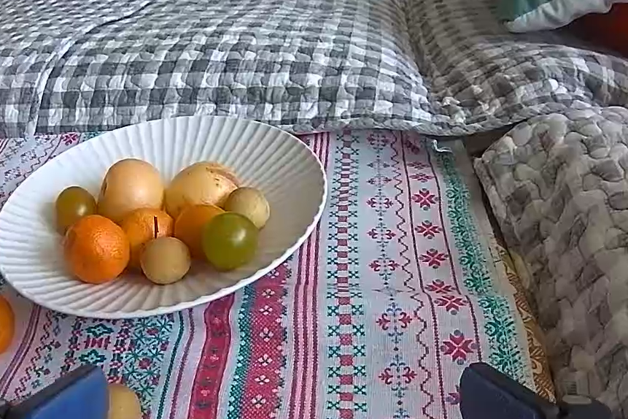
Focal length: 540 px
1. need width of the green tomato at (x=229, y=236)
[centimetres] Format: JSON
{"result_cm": 2.9}
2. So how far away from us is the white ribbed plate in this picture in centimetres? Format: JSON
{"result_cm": 37.0}
